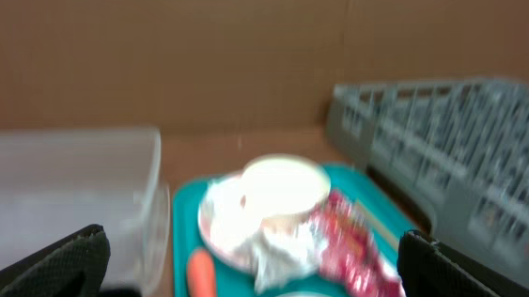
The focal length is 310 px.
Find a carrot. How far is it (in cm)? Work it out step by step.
Pixel: (200, 263)
Endpoints: (187, 276), (214, 274)
Size in pixels = √((214 − 187)² + (276 − 274)²) = 27 px
Real size ≈ 2.9 cm
Distance = focal length × real size ÷ size in pixels = 310 × 2.9 ÷ 27 = 33.3 cm
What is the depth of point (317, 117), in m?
0.705
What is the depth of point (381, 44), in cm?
66.0
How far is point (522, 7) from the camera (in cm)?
69.9
